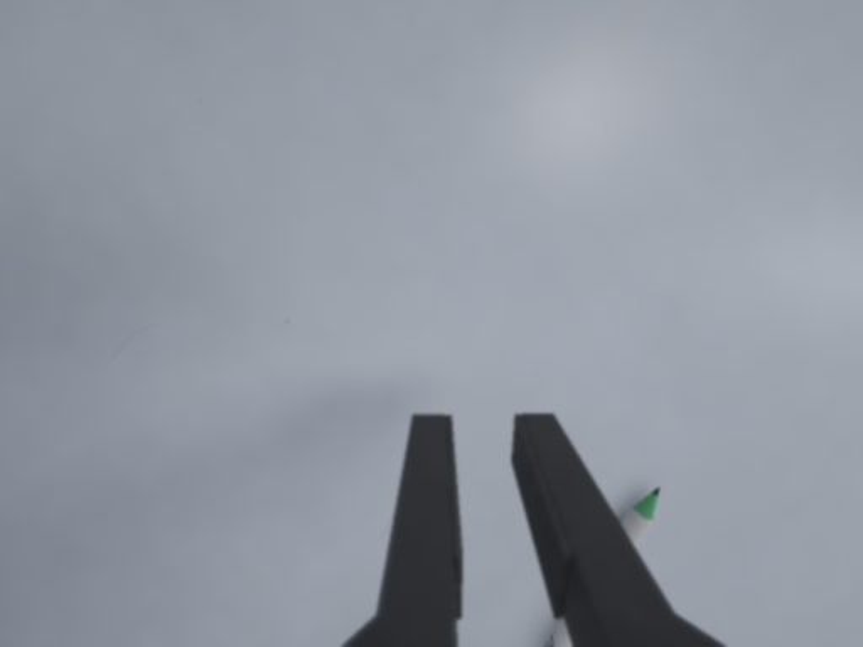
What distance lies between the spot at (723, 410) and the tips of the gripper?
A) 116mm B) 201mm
A
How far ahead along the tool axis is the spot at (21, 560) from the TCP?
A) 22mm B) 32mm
A
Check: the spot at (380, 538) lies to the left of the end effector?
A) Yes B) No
A
